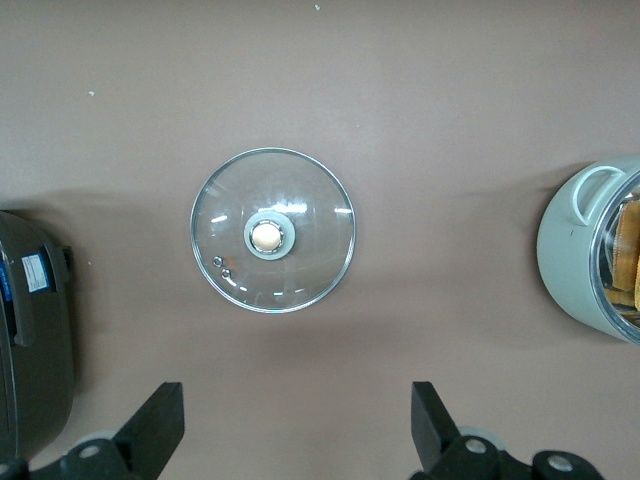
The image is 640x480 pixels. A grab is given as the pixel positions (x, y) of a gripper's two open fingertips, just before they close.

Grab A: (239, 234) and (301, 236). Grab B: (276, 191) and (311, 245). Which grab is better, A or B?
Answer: A

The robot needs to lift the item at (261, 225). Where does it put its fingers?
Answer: [[252, 207], [287, 261]]

